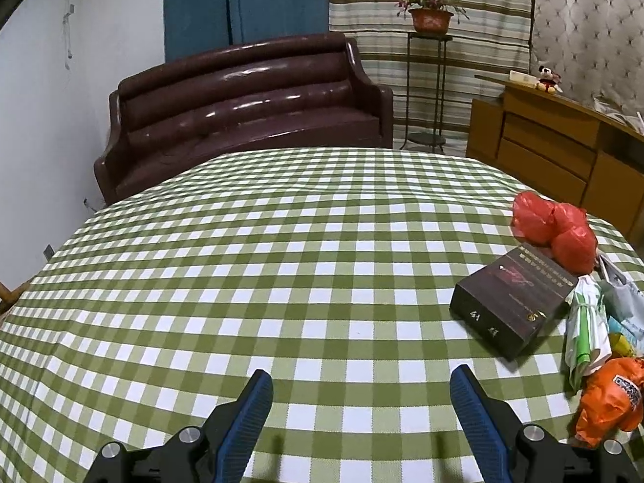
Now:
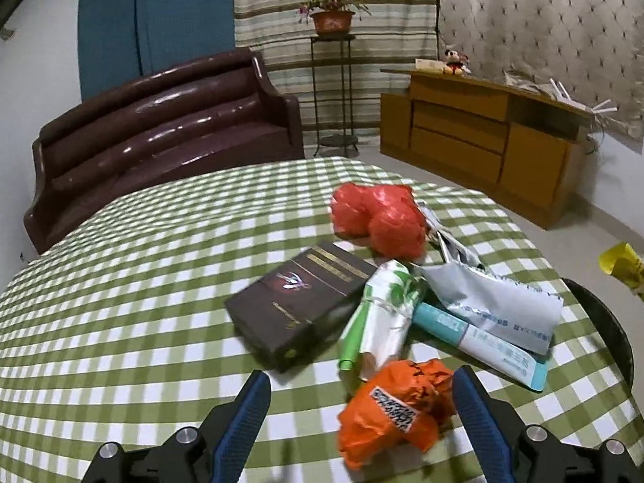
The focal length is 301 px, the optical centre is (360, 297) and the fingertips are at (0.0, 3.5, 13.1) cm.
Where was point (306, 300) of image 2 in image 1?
[533, 296]
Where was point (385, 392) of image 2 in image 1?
[626, 379]
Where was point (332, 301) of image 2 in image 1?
[554, 301]
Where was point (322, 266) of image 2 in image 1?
[535, 268]
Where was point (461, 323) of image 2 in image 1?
[632, 336]
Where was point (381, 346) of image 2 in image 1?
[601, 345]
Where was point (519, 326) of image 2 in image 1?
out of view
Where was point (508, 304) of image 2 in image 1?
out of view
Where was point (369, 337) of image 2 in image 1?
[596, 337]
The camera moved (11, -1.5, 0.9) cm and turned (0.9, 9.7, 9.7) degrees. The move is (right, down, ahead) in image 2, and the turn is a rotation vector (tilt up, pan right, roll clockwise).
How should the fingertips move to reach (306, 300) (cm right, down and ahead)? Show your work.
In image 1: (533, 296)
Lens distortion: too large to triangulate
Estimated depth ≈ 17.2 cm
Right of the camera = (x − centre x) × depth ÷ focal length = (306 − 360) × 17.2 ÷ 301 = -3.1 cm
Down from the camera = (y − centre y) × depth ÷ focal length = (300 − 297) × 17.2 ÷ 301 = 0.2 cm
From the fingertips = (right, down, depth) − fingertips = (-3.1, 0.2, 17.2) − (0.0, 3.5, 13.1) = (-3.1, -3.3, 4.1) cm
Is that point where the fingertips would close? no
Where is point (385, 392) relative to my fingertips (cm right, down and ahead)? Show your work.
In image 1: (626, 379)
Lens distortion: too large to triangulate
Estimated depth ≈ 11.3 cm
Right of the camera = (x − centre x) × depth ÷ focal length = (385 − 360) × 11.3 ÷ 301 = 0.9 cm
Down from the camera = (y − centre y) × depth ÷ focal length = (392 − 297) × 11.3 ÷ 301 = 3.6 cm
From the fingertips = (right, down, depth) − fingertips = (0.9, 3.6, 11.3) − (0.0, 3.5, 13.1) = (0.9, 0.1, -1.8) cm
Is that point where the fingertips would close? yes
